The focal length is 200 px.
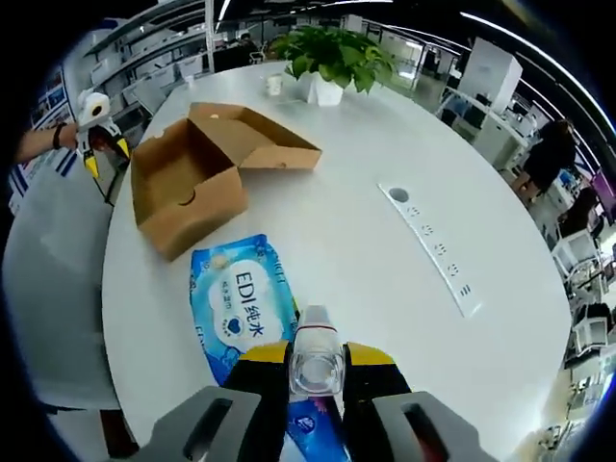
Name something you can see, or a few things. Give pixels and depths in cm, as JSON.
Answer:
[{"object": "blue-and-white soft wipes pack", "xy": [239, 306], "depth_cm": 20.4}, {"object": "open brown cardboard shoe box", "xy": [183, 183], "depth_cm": 32.9}, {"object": "round white table", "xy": [385, 289], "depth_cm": 26.3}]

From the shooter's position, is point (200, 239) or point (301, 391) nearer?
point (301, 391)

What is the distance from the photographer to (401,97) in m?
0.744

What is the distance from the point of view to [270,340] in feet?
0.627

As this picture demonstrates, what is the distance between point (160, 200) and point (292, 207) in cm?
26.9

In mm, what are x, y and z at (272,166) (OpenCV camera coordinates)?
(-64, -118, 276)

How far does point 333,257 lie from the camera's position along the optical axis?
28.0 centimetres

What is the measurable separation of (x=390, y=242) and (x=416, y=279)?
2.79 inches

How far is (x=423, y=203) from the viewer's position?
13.91 inches

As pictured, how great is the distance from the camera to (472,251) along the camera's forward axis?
1.016 feet

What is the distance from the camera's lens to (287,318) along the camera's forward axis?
0.671ft

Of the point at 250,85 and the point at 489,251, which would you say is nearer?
the point at 489,251

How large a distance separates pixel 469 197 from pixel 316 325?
496 mm

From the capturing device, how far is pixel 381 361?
81mm

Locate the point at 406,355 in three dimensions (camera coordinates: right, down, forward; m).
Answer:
(0.117, 0.140, 0.219)

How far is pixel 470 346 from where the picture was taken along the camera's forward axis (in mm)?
222

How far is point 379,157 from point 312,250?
0.289 metres
